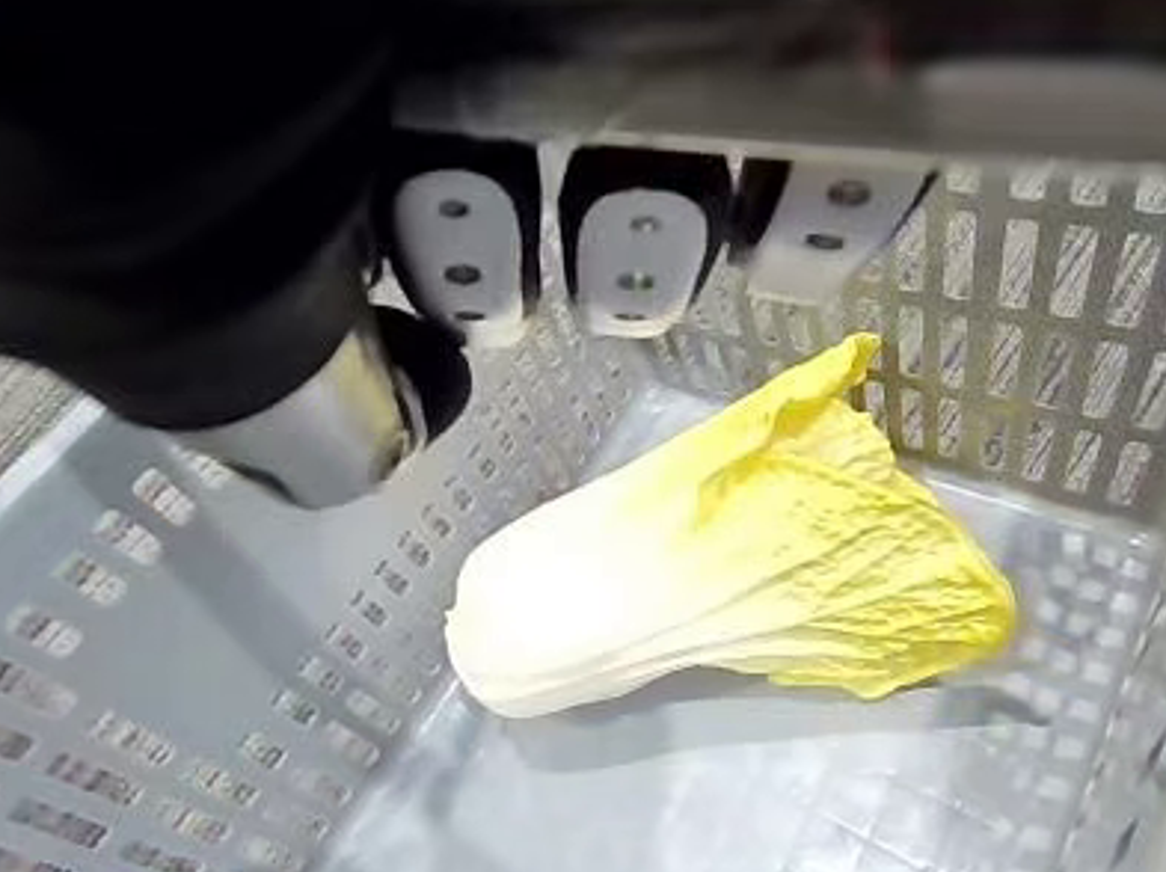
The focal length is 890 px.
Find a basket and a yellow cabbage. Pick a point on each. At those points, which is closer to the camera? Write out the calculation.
Basket: pixel (99, 781), depth ≈ 24.9 cm
Yellow cabbage: pixel (749, 579), depth ≈ 28.8 cm
Depths: 24.9 < 28.8
Closer: basket
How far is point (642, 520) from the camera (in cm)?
30.4
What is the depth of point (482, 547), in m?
0.330
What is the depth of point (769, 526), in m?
0.290
